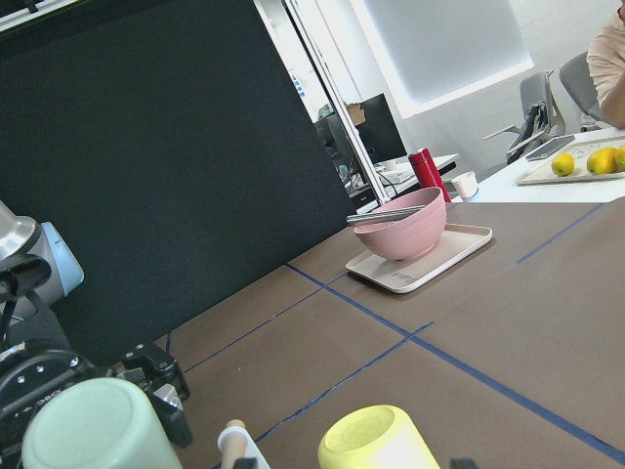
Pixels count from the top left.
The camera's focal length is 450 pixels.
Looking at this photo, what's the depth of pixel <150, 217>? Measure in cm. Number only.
127.9
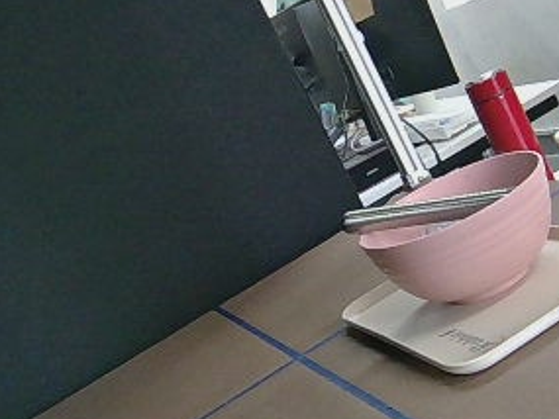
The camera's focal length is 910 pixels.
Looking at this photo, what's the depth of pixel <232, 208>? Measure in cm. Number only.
138.1
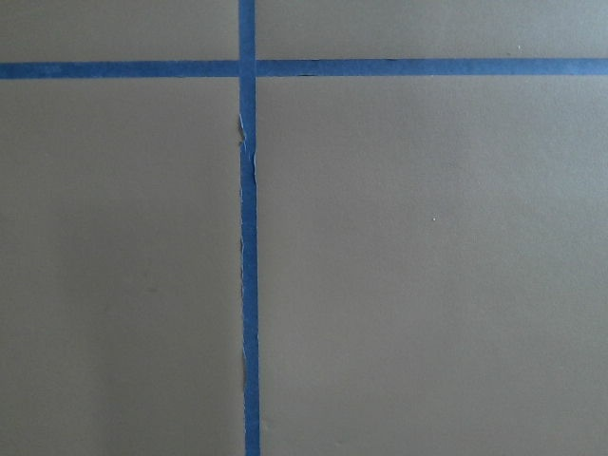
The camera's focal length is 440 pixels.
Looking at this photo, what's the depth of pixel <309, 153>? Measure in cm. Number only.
27.6
